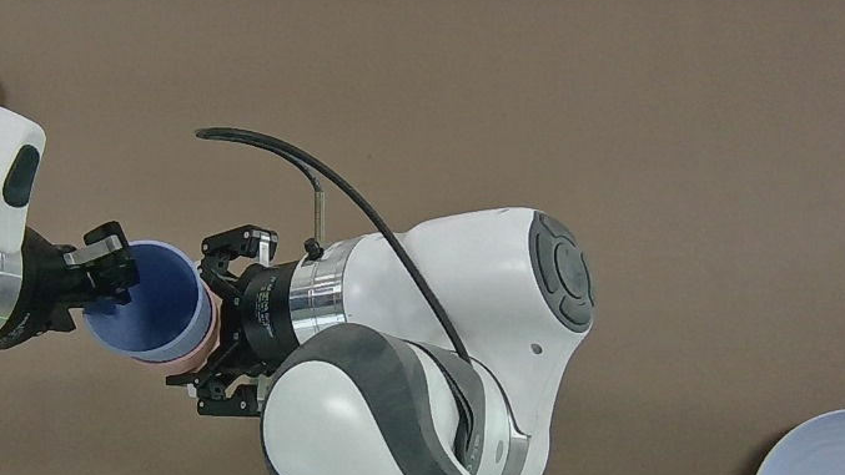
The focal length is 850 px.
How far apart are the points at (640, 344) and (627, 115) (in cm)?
23.9
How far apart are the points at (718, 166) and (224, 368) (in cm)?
56.4
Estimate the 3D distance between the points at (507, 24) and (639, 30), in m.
0.138
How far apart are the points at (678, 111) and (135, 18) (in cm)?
57.2
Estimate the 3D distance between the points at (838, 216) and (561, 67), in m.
0.322
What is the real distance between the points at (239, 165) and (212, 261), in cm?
25.4
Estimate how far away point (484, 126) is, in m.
0.885
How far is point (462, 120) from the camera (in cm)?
88.5
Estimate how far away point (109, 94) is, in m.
0.888
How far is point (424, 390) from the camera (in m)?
0.410
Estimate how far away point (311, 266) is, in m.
0.541
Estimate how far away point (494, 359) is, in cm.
46.9
